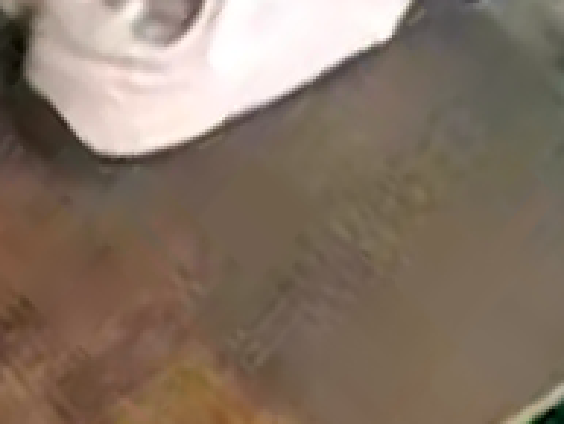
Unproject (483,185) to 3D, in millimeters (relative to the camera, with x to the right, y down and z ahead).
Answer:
(99, -13, 854)

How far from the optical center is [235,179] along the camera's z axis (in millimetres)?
847

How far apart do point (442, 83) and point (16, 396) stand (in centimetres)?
28.6

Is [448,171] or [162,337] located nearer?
[162,337]

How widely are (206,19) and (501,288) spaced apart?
0.196 metres

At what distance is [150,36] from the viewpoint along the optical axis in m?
0.864

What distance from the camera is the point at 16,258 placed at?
81.8 centimetres

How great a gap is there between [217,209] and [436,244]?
0.356 feet

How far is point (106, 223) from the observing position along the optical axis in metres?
0.831

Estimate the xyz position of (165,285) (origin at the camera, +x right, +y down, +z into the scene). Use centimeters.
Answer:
(-5.4, 3.4, 79.7)

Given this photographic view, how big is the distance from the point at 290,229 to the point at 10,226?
0.137 m

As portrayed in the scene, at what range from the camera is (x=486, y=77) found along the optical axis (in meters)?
0.899

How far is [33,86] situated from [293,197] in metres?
0.142

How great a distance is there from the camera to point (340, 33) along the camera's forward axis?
0.903 meters

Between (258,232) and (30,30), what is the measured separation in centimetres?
15.2

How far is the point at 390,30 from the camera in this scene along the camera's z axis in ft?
3.063

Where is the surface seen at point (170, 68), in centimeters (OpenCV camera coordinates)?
(-5.4, -7.0, 84.2)

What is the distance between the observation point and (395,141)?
862mm

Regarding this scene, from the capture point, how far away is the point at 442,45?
3.033 ft
